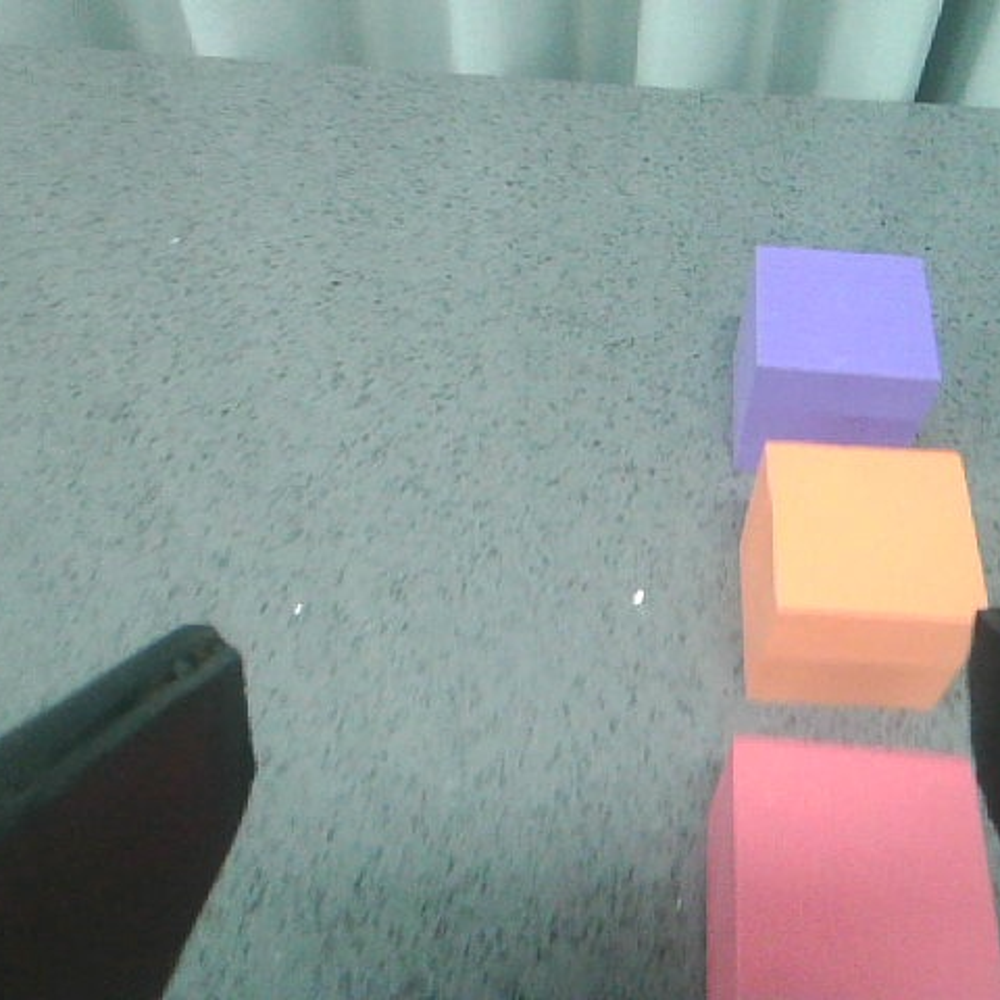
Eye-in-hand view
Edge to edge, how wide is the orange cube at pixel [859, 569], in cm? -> 7.8 cm
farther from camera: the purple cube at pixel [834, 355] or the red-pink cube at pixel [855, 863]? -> The purple cube
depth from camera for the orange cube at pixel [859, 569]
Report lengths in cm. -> 28.3 cm
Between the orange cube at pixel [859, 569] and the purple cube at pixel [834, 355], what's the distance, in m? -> 0.084 m
